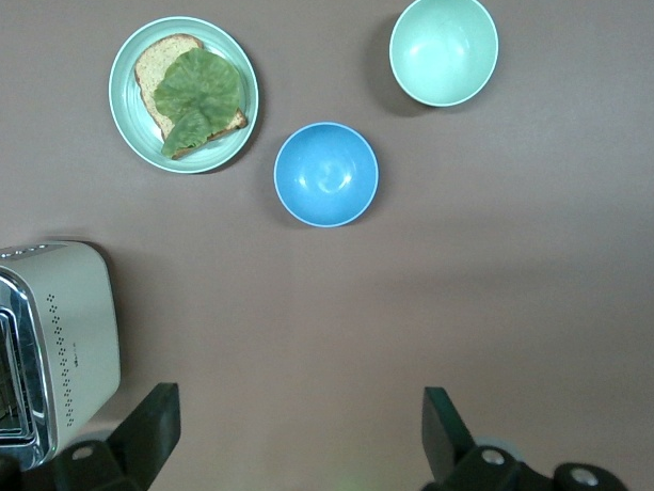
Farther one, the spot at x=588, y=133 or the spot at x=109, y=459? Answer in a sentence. Seen from the camera, of the spot at x=588, y=133 and the spot at x=109, y=459 the further one is the spot at x=588, y=133.
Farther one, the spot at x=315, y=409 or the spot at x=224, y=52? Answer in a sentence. Seen from the camera, of the spot at x=315, y=409 and the spot at x=224, y=52 the further one is the spot at x=315, y=409.
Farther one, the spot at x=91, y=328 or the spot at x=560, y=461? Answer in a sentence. Seen from the camera, of the spot at x=91, y=328 and the spot at x=560, y=461 the further one is the spot at x=560, y=461.
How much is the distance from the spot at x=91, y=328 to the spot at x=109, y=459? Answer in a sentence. The 3D distance between the spot at x=91, y=328 and the spot at x=109, y=459 comes to 20.1 inches.
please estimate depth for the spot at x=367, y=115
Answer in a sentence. Along the camera's viewing axis, the spot at x=367, y=115 is 22.9 inches out.
